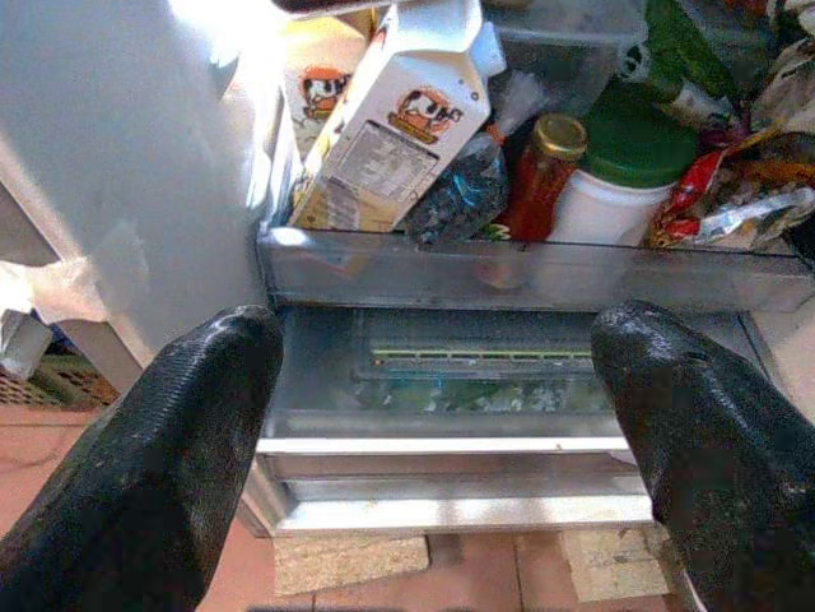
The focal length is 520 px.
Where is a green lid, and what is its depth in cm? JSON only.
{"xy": [624, 180], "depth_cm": 36.0}
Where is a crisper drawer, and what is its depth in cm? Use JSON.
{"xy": [483, 378], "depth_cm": 46.3}
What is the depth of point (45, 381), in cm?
63.1
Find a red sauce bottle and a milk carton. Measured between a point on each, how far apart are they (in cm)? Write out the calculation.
Red sauce bottle: at (543, 171), depth ≈ 35.0 cm
Milk carton: at (382, 120), depth ≈ 30.2 cm
Difference across the image ≈ 10.7 cm
Depth difference = 35.0 − 30.2 = 4.8 cm
Distance = √(difference across the image² + depth difference²) = √(10.7² + 4.8²) = 11.7 cm
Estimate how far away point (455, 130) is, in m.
0.305
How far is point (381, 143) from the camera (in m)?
0.316
